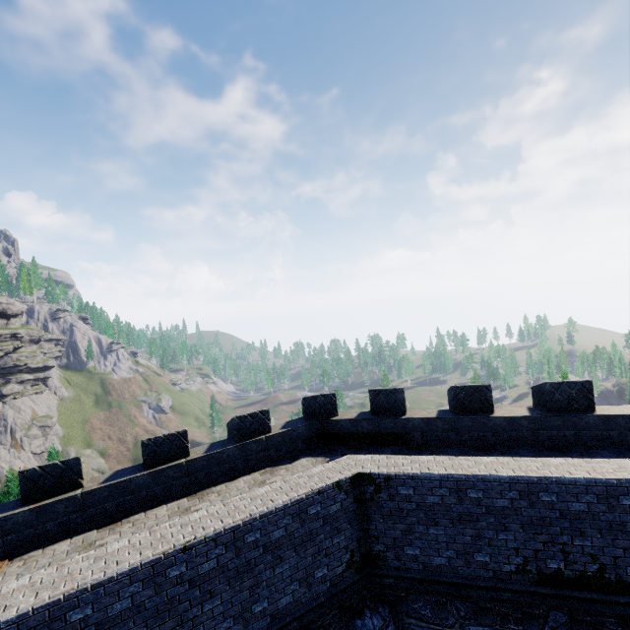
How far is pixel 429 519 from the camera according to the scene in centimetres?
772

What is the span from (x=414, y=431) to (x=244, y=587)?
731 centimetres

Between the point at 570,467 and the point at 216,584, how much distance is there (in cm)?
823

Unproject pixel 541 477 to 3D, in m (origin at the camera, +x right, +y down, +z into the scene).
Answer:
(5.09, 3.66, 7.07)

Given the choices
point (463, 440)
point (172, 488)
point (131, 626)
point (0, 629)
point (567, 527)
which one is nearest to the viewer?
point (0, 629)

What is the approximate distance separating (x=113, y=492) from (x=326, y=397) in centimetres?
744

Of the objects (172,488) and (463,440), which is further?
(463,440)

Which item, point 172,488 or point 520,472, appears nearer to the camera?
point 520,472

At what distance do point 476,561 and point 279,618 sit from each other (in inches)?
186

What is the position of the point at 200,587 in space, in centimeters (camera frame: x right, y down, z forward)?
(-227, 539, 624)

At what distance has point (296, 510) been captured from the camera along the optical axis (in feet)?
24.0

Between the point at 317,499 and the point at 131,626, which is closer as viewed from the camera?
the point at 131,626

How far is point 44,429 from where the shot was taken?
234 ft

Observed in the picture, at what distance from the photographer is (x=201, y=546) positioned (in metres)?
6.29

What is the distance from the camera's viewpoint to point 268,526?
22.8ft

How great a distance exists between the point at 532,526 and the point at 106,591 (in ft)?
28.6

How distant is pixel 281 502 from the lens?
7.17 metres

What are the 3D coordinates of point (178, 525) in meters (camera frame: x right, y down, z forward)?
(-2.92, 4.50, 6.74)

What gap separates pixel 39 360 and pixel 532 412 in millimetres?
101271

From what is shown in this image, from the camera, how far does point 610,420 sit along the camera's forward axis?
9.98m

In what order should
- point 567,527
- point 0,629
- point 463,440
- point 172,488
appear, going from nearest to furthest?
point 0,629 → point 567,527 → point 172,488 → point 463,440

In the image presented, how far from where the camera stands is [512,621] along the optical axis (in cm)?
773

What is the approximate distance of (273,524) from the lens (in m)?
7.02
